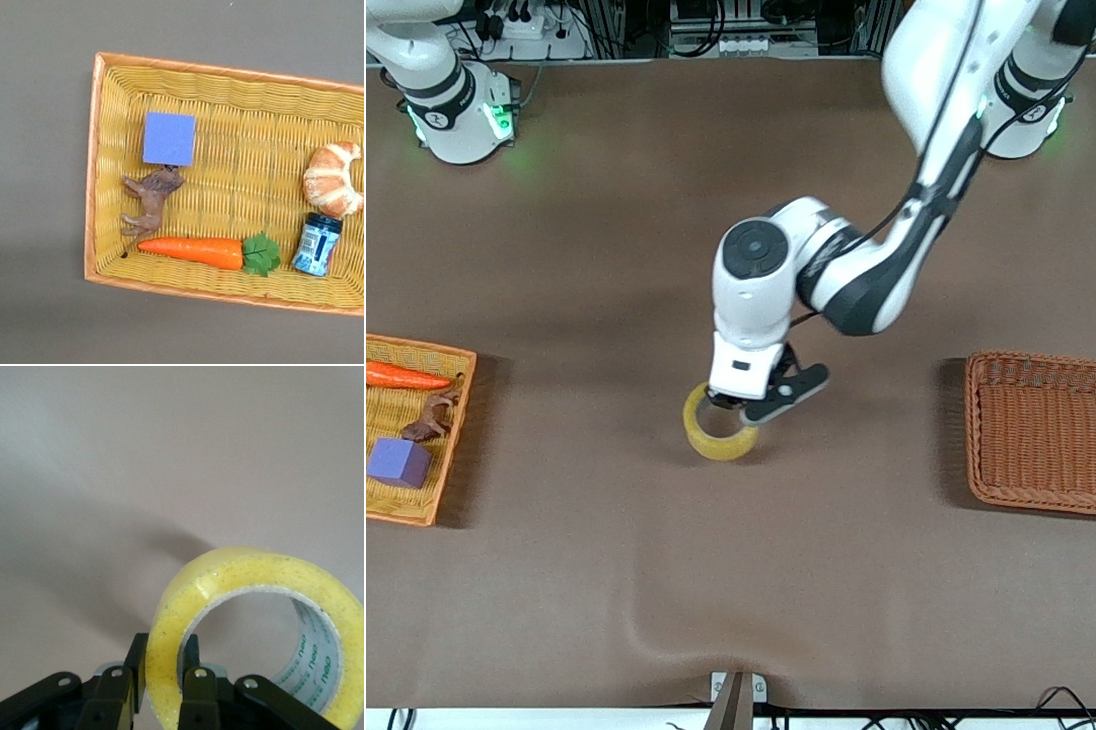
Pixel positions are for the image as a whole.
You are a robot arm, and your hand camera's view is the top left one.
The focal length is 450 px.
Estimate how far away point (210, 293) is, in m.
0.568
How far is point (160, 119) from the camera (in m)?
0.535
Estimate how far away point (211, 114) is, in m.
0.593
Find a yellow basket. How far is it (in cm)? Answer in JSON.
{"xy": [94, 172], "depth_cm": 54.2}
